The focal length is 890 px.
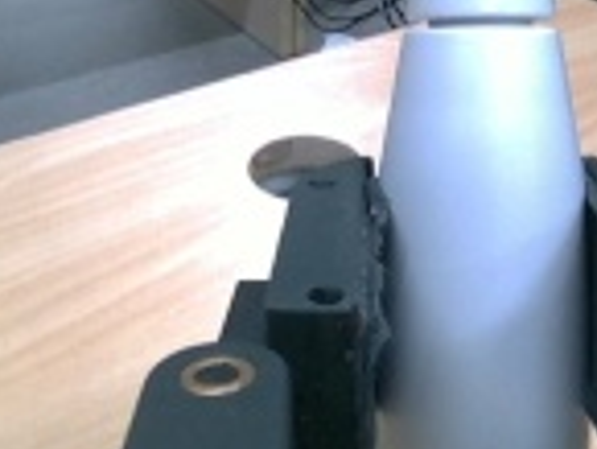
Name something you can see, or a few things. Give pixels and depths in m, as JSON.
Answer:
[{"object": "white electric toothbrush", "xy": [479, 166], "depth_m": 0.090}]

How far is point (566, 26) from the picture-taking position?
503 mm

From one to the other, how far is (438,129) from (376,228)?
0.012 meters

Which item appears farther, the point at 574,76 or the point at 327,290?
the point at 574,76

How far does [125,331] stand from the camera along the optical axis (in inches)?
12.12

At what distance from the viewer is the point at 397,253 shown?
0.309 feet

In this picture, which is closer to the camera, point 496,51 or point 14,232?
point 496,51

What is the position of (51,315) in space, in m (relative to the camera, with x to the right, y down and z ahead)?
(-0.083, 0.030, 0.315)

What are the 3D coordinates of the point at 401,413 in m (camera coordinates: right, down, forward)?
(0.011, 0.020, 0.095)

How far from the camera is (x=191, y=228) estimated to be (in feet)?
1.158

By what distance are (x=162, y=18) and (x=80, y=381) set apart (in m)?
1.633

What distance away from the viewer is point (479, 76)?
0.090 m

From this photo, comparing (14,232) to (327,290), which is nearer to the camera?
(327,290)

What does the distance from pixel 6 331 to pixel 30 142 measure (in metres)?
0.120

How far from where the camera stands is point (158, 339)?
30.5 centimetres

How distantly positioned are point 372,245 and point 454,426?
2.1cm

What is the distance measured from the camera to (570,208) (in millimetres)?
92

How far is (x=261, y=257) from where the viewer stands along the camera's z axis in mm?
339
